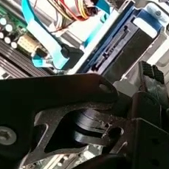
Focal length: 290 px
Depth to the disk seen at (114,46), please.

roughly 201 millimeters

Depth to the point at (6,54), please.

roughly 384 millimeters

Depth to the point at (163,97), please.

roughly 139 millimeters

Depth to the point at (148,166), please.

roughly 80 millimeters

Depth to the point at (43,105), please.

roughly 94 millimeters

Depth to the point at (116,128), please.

roughly 114 millimeters

